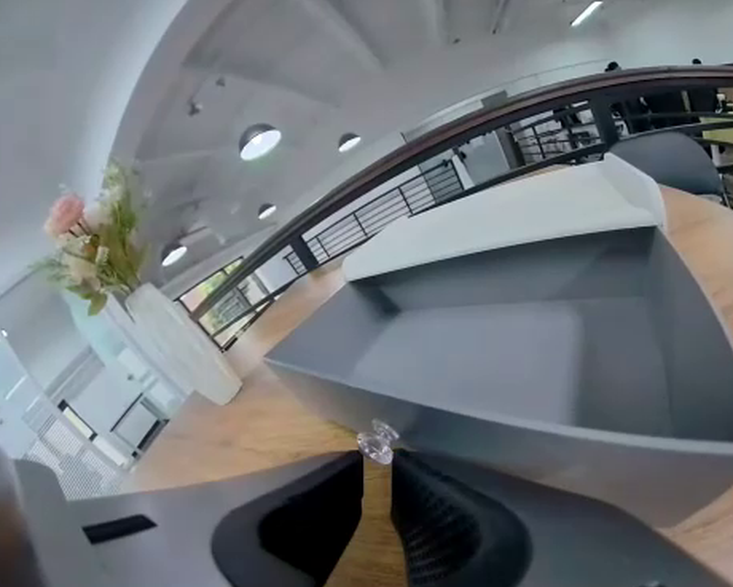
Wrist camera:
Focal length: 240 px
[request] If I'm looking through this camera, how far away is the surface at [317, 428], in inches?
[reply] About 7.6 in.
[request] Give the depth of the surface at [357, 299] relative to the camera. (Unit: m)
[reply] About 0.232 m.
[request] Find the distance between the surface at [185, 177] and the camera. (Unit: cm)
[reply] About 376.3 cm.
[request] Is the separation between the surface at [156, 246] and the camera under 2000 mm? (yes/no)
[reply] No.
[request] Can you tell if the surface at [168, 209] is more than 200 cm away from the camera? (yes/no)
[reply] Yes.
